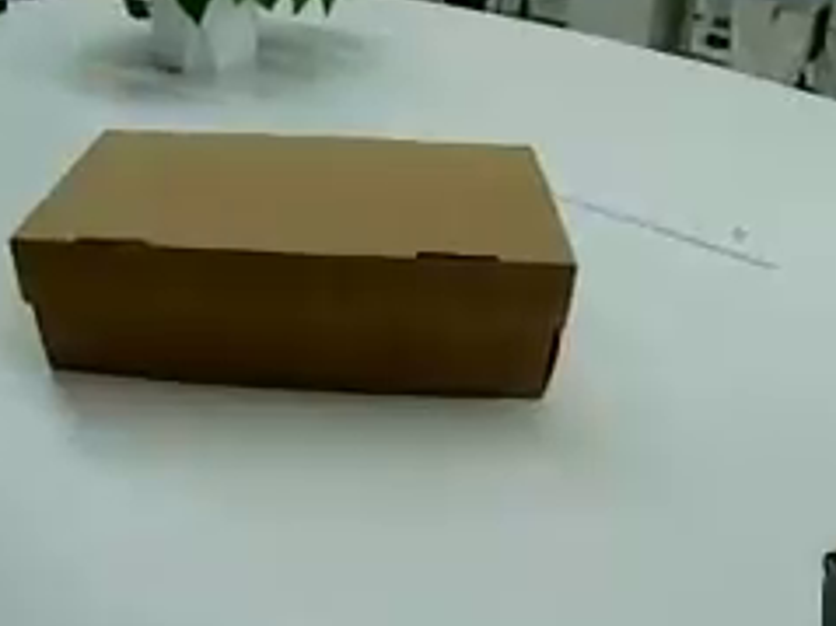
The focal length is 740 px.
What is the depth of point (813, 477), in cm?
34.9
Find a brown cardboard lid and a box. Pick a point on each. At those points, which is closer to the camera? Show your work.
Brown cardboard lid: pixel (285, 194), depth ≈ 41.2 cm
Box: pixel (197, 257), depth ≈ 36.1 cm
Depths: 36.1 < 41.2
Closer: box
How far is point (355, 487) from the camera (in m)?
0.348
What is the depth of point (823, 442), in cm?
37.3
